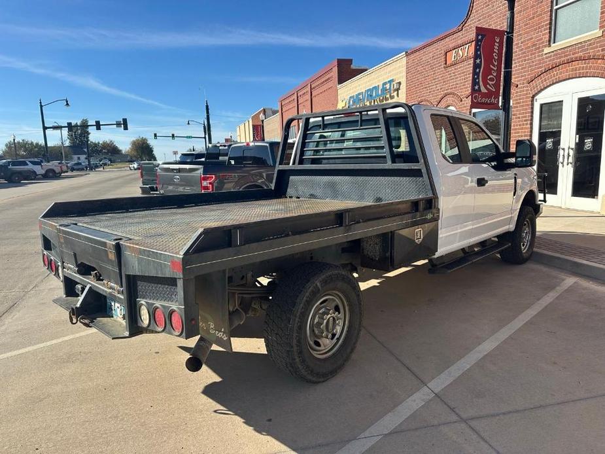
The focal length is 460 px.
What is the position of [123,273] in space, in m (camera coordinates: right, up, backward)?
(-1.12, -0.29, -2.86)

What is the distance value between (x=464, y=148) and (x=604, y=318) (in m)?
2.27

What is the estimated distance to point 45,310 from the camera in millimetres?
5363

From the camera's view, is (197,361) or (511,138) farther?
(511,138)

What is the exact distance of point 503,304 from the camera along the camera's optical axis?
5.17 m

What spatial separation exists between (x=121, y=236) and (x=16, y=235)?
886 cm

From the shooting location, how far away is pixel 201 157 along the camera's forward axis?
20.4m

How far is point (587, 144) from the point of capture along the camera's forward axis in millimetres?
10352

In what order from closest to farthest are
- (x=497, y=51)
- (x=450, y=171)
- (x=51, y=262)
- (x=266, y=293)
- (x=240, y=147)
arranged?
(x=266, y=293), (x=51, y=262), (x=450, y=171), (x=497, y=51), (x=240, y=147)

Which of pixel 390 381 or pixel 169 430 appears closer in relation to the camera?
pixel 169 430

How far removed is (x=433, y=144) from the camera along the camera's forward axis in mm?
4621

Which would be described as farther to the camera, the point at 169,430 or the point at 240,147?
the point at 240,147

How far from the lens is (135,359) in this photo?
3.98 meters

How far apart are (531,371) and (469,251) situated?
236 cm

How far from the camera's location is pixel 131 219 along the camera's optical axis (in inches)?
165

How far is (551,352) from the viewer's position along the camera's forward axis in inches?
156

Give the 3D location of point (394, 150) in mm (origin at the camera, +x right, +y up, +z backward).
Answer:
(991, 826, -4902)

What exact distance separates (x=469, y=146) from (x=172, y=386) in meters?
4.14

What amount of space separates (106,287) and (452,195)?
11.1 feet

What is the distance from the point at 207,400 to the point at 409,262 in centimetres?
213

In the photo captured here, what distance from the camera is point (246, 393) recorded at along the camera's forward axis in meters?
3.42

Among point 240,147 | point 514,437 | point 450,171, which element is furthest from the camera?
point 240,147

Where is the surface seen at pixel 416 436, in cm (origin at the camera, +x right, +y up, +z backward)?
(71, -131, -286)
